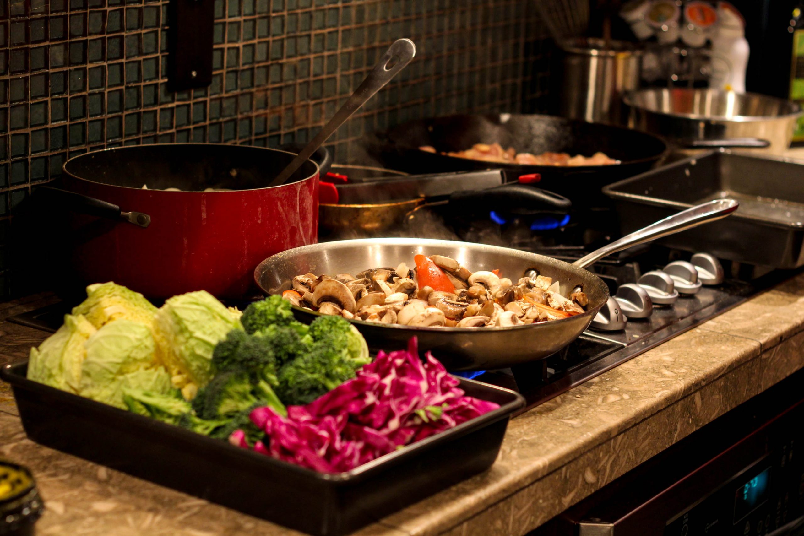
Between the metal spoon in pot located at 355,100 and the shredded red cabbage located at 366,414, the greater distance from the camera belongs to the metal spoon in pot.
